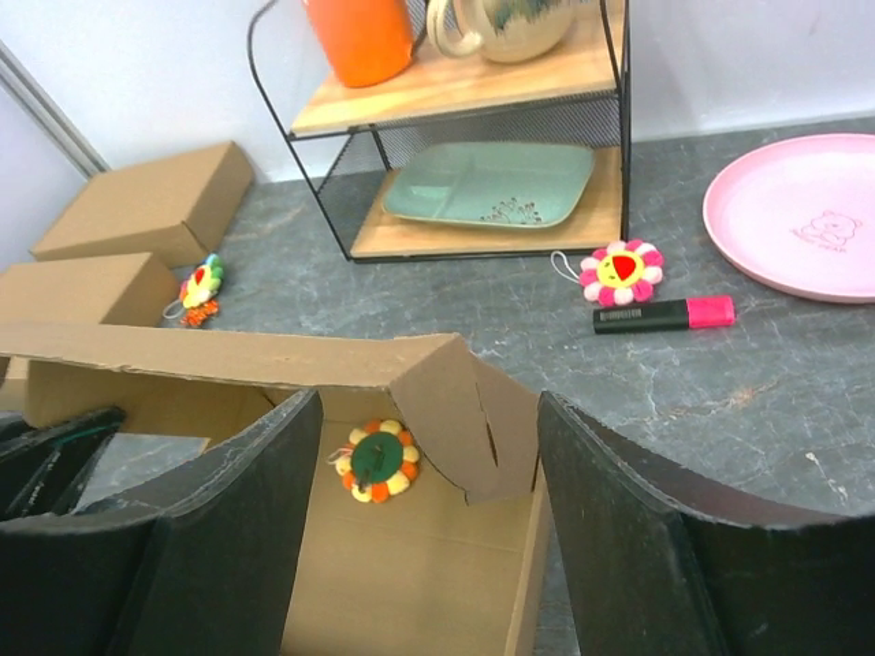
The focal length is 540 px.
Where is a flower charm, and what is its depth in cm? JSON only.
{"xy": [621, 274], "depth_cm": 46.1}
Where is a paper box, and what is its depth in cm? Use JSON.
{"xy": [126, 290], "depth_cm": 59.4}
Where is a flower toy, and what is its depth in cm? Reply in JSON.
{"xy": [378, 468], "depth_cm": 41.2}
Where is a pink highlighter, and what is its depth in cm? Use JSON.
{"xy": [708, 310], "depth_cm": 41.4}
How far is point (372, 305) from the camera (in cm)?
55.2
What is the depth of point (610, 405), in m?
0.406
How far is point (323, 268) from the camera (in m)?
0.614
